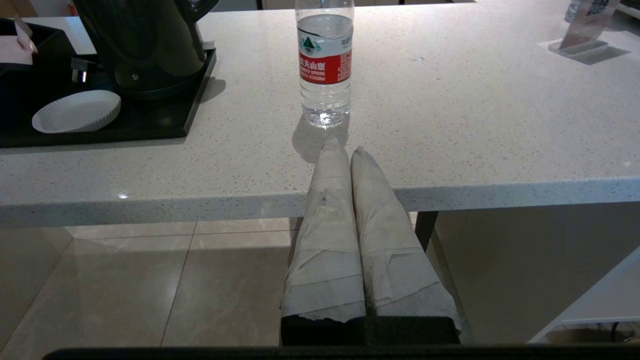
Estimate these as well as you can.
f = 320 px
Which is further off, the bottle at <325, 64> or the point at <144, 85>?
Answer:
the point at <144, 85>
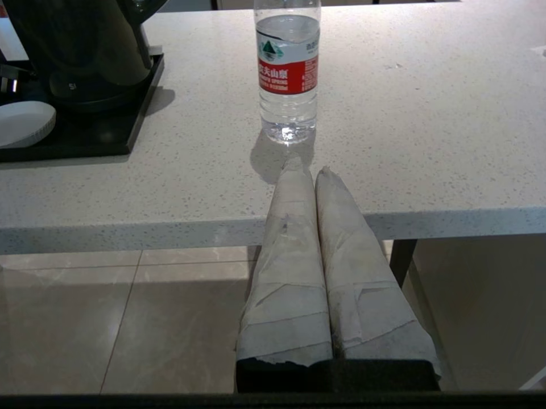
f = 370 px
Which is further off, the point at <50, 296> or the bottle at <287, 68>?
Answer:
the point at <50, 296>
